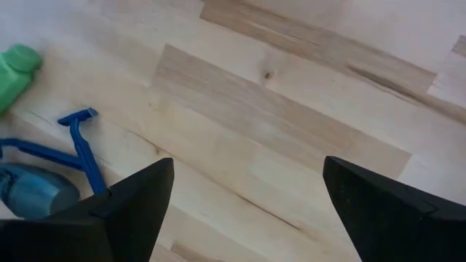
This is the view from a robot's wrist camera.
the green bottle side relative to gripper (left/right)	left
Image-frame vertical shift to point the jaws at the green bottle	up
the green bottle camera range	234 millimeters
